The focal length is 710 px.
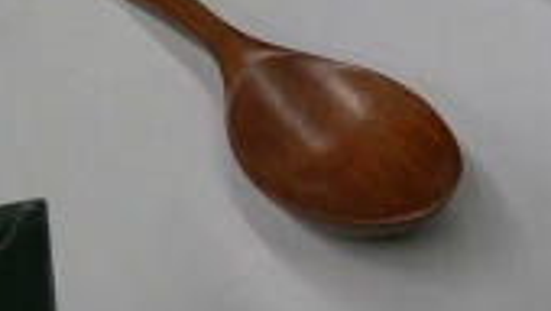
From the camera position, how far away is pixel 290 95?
0.16 meters

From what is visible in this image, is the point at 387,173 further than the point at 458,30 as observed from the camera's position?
No

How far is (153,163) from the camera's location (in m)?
0.18

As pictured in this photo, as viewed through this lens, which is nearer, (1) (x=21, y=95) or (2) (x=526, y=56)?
(2) (x=526, y=56)

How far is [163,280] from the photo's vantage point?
0.505 feet

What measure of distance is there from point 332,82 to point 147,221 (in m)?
0.05

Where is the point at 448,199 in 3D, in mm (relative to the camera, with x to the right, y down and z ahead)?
(36, 9, 143)

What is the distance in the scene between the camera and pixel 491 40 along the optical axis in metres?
0.18

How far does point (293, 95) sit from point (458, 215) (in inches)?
1.77

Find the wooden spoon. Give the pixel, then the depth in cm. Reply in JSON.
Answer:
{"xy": [341, 137], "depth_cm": 14.9}

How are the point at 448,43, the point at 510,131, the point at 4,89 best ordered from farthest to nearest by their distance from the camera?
the point at 4,89 > the point at 448,43 > the point at 510,131

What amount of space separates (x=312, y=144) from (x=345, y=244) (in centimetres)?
2.3

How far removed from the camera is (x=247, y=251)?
0.508 ft

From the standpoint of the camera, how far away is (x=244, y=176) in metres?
0.17

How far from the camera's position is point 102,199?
0.565ft

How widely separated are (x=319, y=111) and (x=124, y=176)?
53 millimetres

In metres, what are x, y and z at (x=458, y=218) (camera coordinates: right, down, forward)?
(0.040, 0.014, 0.151)

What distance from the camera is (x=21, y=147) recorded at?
0.19 metres
